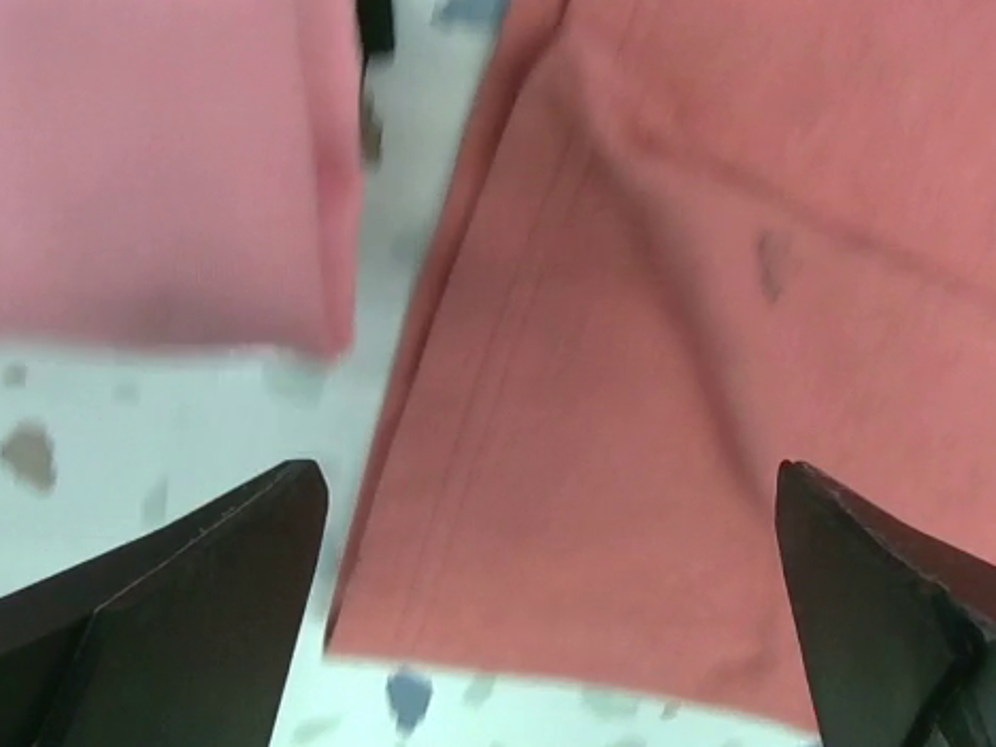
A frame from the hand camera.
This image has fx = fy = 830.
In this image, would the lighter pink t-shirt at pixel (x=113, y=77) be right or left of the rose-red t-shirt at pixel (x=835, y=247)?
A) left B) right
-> A) left
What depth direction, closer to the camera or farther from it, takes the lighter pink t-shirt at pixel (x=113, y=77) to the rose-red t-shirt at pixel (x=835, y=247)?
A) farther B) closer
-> A) farther
